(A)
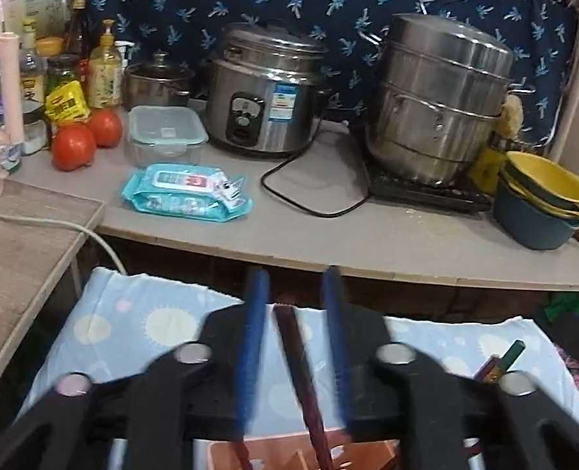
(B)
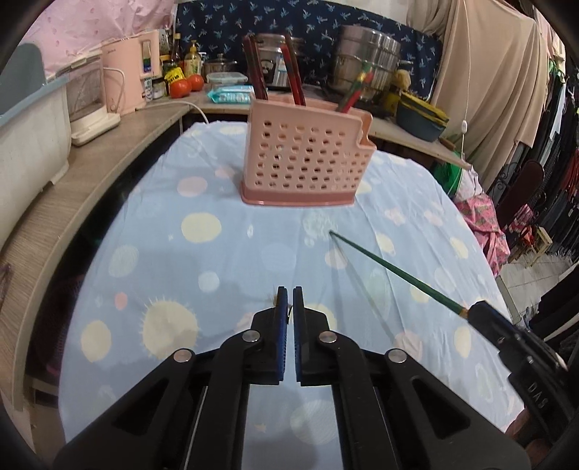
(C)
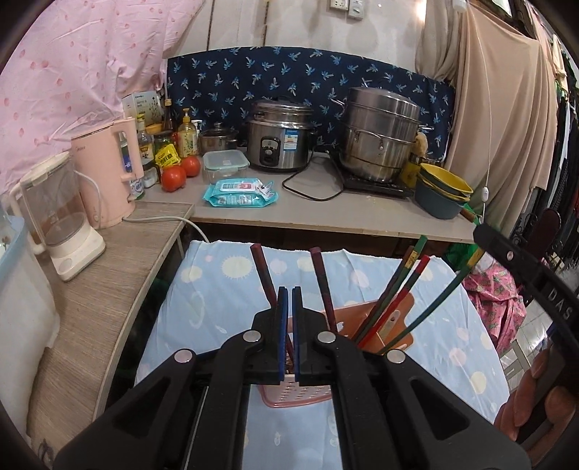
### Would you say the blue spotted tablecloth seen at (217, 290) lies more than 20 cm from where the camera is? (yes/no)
yes

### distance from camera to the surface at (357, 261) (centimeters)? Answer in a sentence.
That's 49.3 cm.

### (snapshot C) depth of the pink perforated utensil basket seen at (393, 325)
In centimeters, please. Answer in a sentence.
The pink perforated utensil basket seen at (393, 325) sits about 25.8 cm away.

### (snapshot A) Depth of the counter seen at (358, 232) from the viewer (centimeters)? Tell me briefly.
Roughly 66.9 cm.

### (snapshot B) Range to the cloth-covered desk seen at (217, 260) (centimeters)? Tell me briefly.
About 24.0 cm from the camera.

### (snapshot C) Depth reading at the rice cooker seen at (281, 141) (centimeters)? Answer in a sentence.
It's 71.2 cm away.

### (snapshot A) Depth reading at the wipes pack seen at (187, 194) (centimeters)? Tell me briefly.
59.1 cm.

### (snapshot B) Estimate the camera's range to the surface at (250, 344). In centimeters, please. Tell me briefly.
Approximately 7.8 cm.

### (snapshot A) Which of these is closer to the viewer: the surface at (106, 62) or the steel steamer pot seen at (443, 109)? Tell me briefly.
Should be the steel steamer pot seen at (443, 109).

